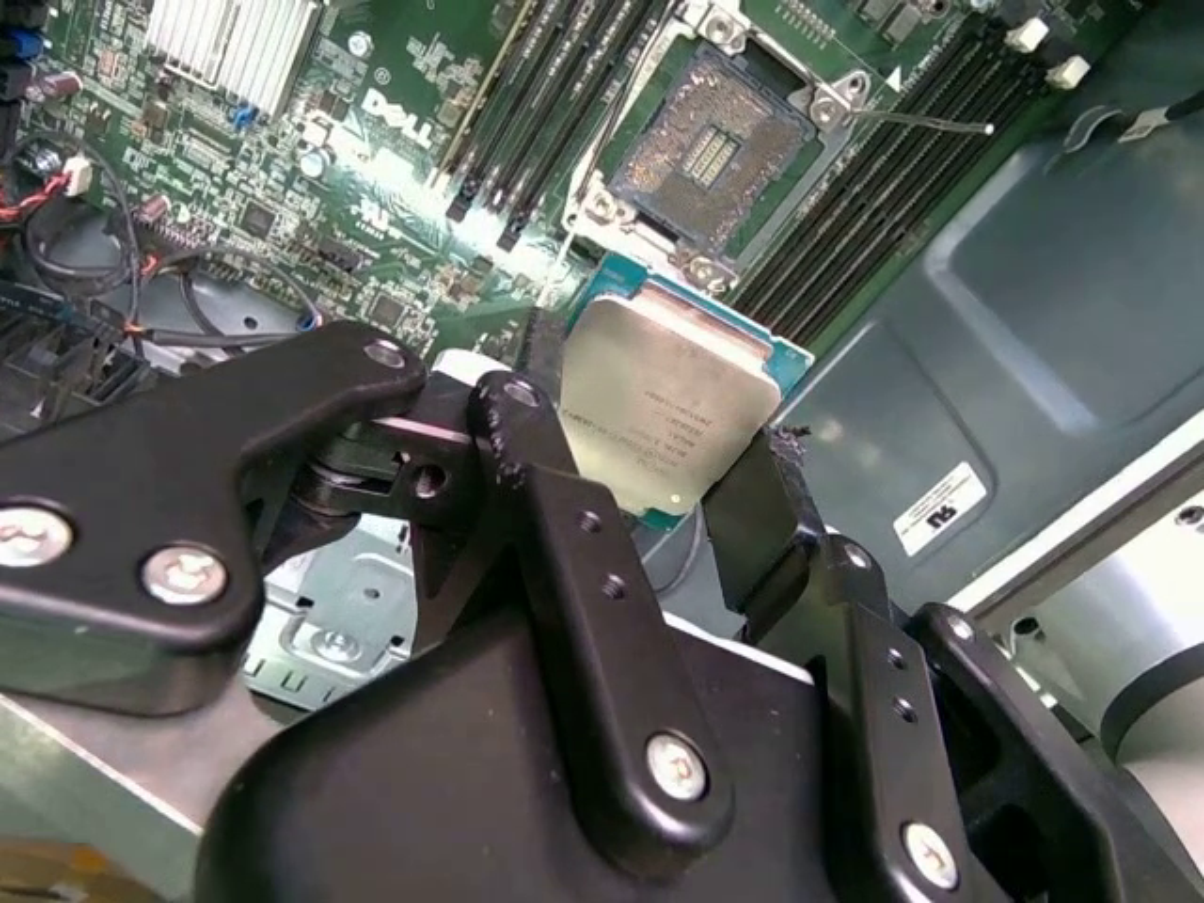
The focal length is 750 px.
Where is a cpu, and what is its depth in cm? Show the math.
Position in the image: (670, 416)
Endpoints: (565, 342), (746, 449)
Apparent size = √((746 - 565)² + (449 - 342)²) = 210 px
Physical size ≈ 4.2 cm
Distance = focal length · physical size / apparent size = 750 · 4.2 / 210 = 15.0 cm
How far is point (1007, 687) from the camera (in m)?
0.103
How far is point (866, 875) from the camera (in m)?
0.065
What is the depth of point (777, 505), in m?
0.135
